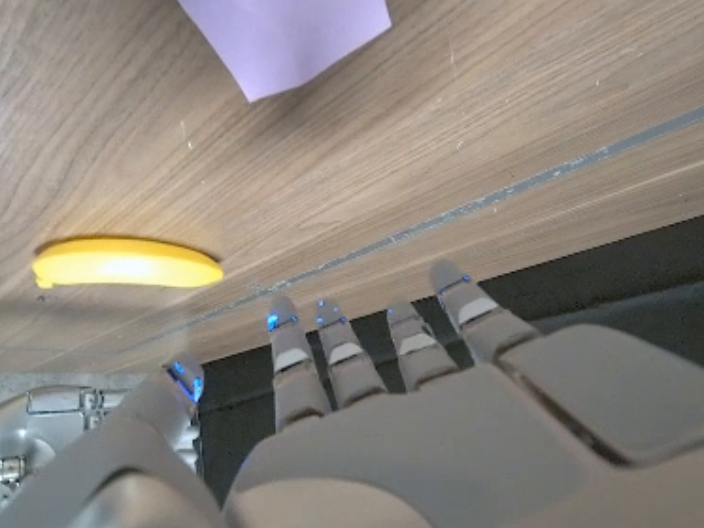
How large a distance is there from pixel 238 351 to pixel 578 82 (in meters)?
0.811

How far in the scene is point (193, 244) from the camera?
1.254 ft

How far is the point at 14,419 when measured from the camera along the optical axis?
0.359 meters

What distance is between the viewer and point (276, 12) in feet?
0.600

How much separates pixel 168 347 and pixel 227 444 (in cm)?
28.7

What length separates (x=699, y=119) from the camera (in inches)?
13.00

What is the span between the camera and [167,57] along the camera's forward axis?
197 millimetres

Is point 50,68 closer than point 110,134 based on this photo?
Yes

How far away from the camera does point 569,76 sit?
26.2cm

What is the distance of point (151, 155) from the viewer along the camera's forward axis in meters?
0.257

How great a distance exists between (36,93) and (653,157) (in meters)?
0.429

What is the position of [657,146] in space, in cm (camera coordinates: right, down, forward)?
(22.9, -8.0, 35.4)

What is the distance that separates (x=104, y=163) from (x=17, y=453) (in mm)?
293

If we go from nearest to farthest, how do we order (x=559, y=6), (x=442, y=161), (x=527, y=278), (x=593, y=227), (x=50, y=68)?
(x=50, y=68) < (x=559, y=6) < (x=442, y=161) < (x=593, y=227) < (x=527, y=278)

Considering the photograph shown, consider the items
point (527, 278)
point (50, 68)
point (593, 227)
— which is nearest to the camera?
point (50, 68)

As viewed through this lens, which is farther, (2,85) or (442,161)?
(442,161)

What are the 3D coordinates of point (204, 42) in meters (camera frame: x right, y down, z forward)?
(-0.068, -0.092, 0.194)

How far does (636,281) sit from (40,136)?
595 millimetres

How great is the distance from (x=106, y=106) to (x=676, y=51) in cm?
30.9

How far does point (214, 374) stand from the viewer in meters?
0.997

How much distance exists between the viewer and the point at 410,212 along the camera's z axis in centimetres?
39.2

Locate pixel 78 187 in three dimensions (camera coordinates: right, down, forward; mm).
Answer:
(-188, -48, 273)
